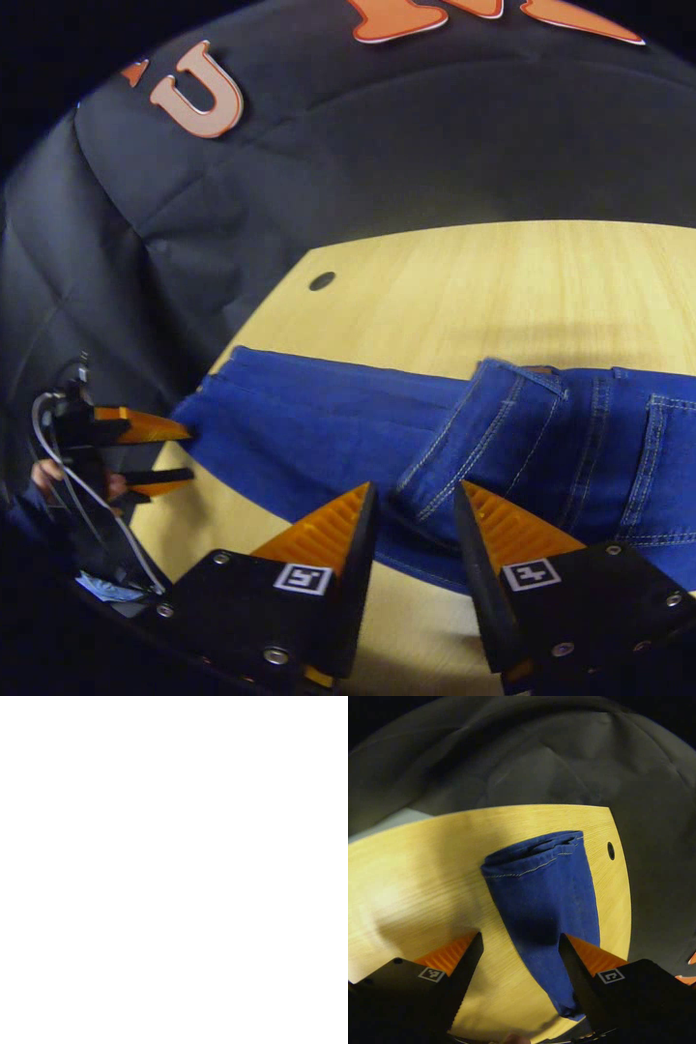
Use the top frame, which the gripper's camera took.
Okay, pixel <194, 205> versus pixel <573, 154>: which one's closer to the camera? Answer: pixel <573, 154>
Distance from camera to pixel <262, 270>: does it exceed 1000 mm? Reply YES or NO. Answer: NO
How far into the scene is pixel <428, 369>, counting from the camera? Answer: approx. 312 mm
Roughly how far is pixel <194, 205> from pixel <422, 351> in the actual scene? Answer: approx. 755 mm
Looking at this photo, would you say pixel <422, 351> is nearer to the camera than pixel <567, 330>? Reply YES or NO. Answer: NO
